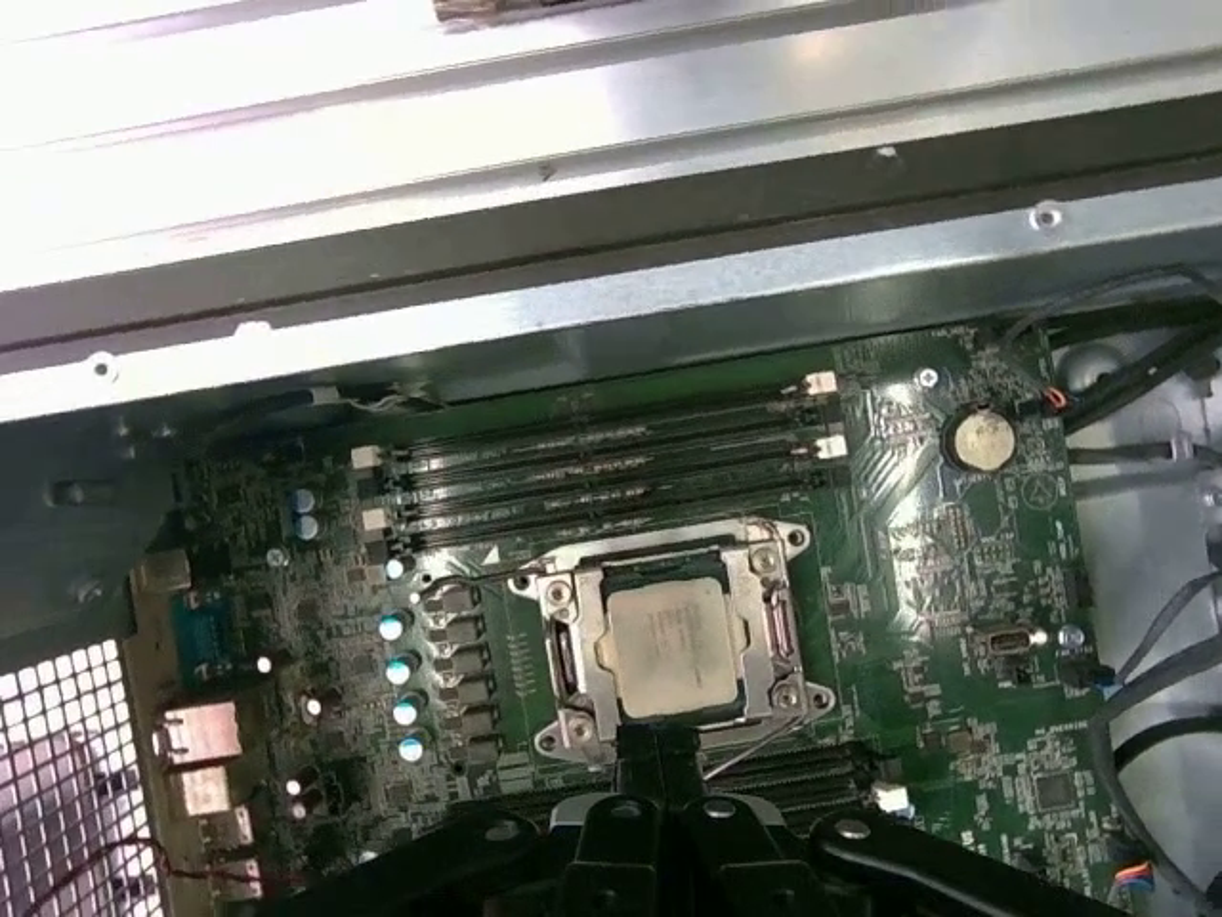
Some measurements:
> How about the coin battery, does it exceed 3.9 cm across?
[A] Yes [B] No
B
